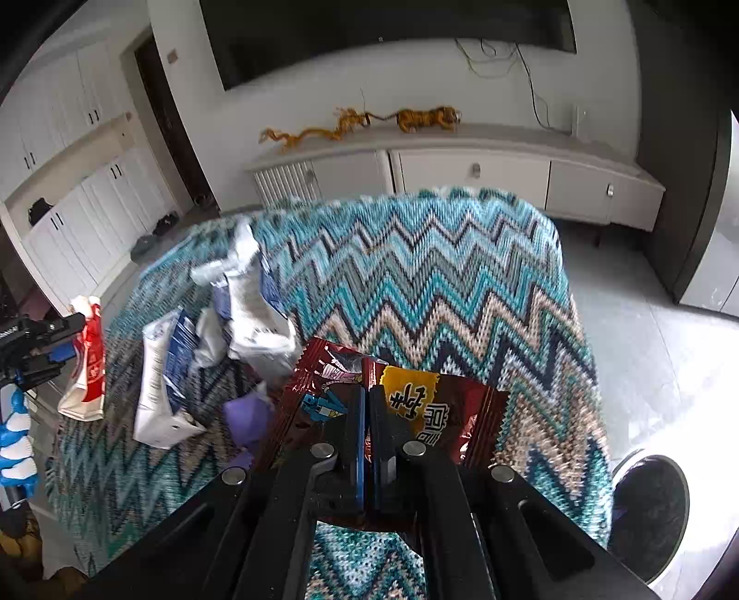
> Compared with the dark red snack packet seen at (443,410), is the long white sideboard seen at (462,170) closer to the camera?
no
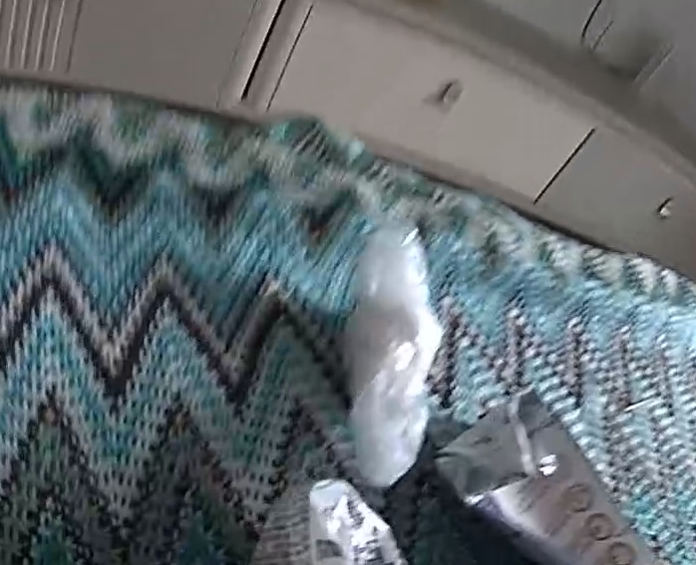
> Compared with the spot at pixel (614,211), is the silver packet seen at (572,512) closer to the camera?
yes
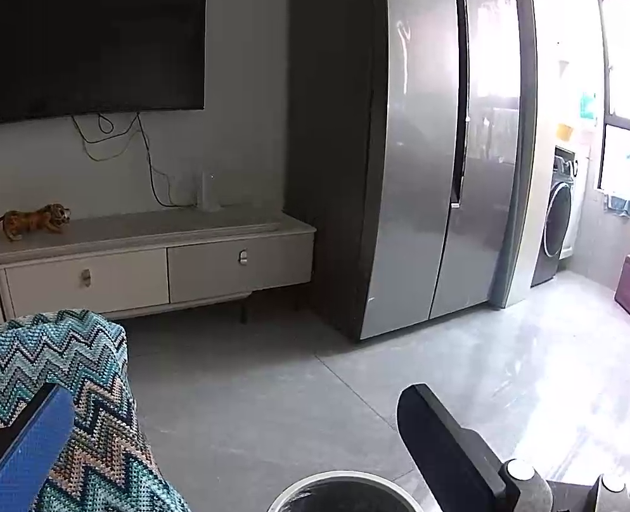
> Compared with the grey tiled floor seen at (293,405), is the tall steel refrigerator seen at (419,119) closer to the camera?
no
